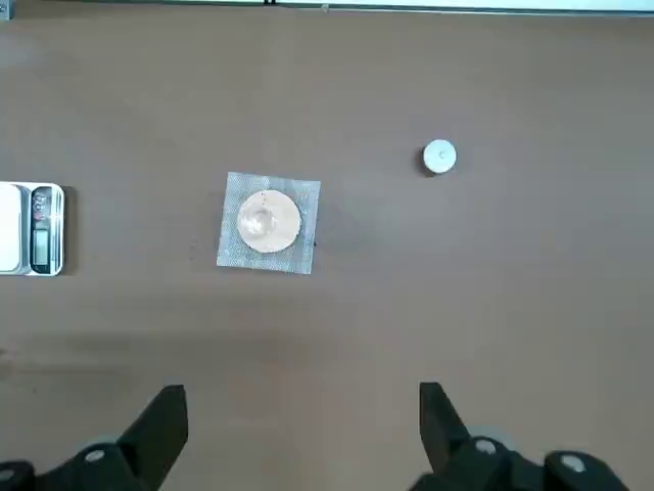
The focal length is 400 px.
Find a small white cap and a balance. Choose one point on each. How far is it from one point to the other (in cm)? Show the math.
Small white cap: at (439, 153), depth ~ 62.8 cm
Balance: at (31, 205), depth ~ 62.7 cm
Difference in the image plane ~ 65.7 cm
Depth difference = 62.8 - 62.7 = 0.1 cm
Distance = sqrt(difference in the image plane**2 + depth difference**2) = sqrt(65.7**2 + 0.1**2) = 65.7 cm
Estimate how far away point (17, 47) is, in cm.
64.5
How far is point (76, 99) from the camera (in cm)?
64.9
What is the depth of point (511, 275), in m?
0.664
